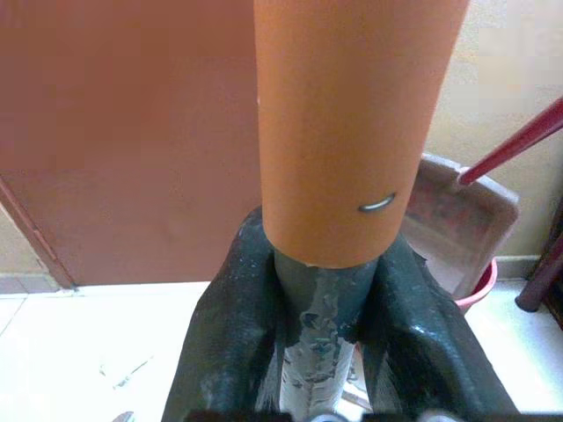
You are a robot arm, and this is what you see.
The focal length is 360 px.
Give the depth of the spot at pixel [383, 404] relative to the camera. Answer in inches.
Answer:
2.5
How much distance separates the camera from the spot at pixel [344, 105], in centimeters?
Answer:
5.3
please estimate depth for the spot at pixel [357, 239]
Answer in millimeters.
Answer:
57
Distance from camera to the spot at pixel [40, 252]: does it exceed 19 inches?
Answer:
Yes.
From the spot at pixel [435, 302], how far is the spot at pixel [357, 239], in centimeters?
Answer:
1.9
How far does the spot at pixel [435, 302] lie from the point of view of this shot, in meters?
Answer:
0.062
